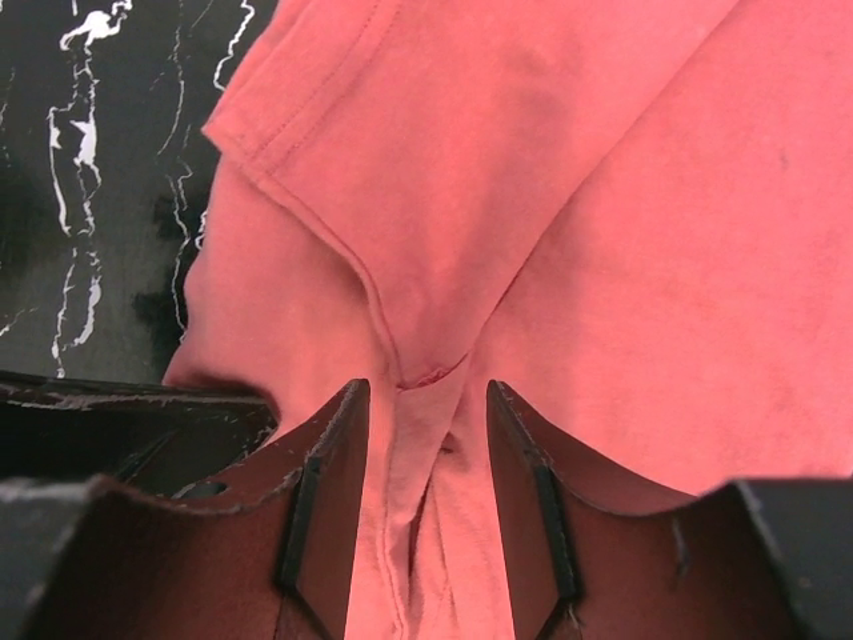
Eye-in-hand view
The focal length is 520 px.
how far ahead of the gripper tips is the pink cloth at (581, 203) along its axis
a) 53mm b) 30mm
a
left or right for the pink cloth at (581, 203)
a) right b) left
a
